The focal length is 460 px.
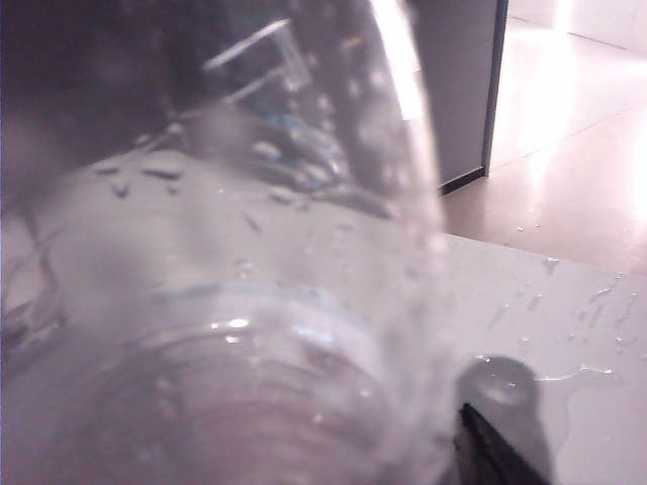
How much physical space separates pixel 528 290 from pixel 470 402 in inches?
3.94

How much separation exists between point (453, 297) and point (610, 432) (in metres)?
0.108

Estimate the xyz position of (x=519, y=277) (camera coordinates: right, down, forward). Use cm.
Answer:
(12.3, 2.3, 29.8)

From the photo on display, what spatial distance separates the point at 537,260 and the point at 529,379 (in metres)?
0.110

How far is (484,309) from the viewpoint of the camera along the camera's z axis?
273mm

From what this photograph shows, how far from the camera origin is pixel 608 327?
0.253 meters

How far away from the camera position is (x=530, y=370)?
232 mm

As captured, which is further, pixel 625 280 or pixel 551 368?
pixel 625 280

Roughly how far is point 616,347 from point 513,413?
2.99 inches

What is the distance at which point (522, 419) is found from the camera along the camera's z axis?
20.7 cm

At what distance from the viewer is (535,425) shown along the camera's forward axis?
204 mm

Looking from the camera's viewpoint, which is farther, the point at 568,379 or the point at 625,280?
the point at 625,280

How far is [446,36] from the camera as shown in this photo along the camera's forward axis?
6.418 ft

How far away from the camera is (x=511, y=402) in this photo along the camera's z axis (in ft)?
0.707

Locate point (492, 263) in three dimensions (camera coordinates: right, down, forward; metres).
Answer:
(0.111, 0.015, 0.313)

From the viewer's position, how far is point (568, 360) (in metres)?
0.235
